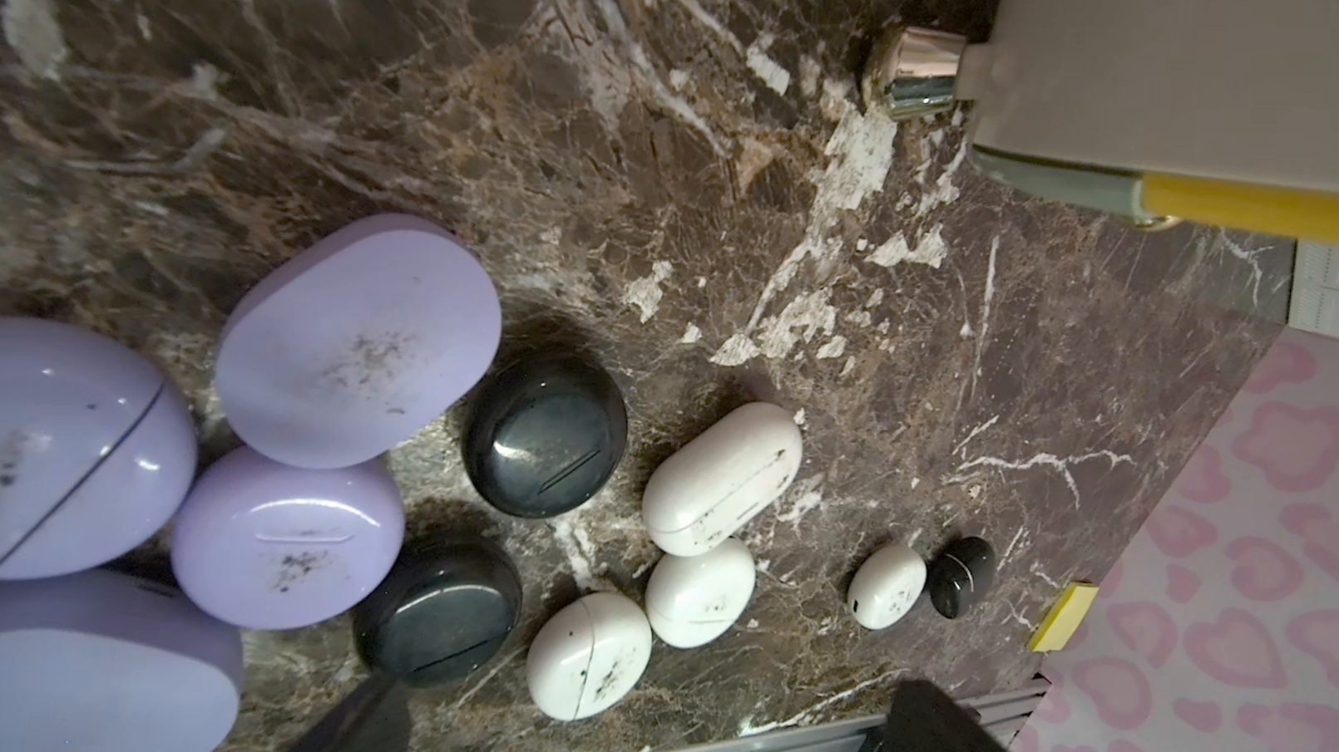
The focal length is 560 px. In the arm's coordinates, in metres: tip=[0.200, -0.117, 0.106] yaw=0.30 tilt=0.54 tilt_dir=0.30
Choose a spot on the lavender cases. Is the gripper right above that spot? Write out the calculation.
Lavender cases: at (351, 353)
Going straight down, the gripper lands at: (505, 476)
Gap right in the image ≈ -0.029 m
Gap up in the image ≈ 0.044 m
Image right, in the arm's axes = (cos(yaw), sin(yaw)) = (cos(0.30), sin(0.30)) = (0.955, 0.296)
Image up, in the arm's axes = (-sin(yaw), cos(yaw)) = (-0.296, 0.955)
Move = gap right · image right + gap up · image up = -0.029 · (0.955, 0.296) + 0.044 · (-0.296, 0.955) = (-0.041, 0.033) m
New position = tip + move = (0.200, -0.117) + (-0.041, 0.033) = (0.159, -0.084) m
Length of the move = √((-0.041)² + 0.033²) = 0.053 m
Lined up (within 0.02 m)? 0.053 ≥ 0.02, so no
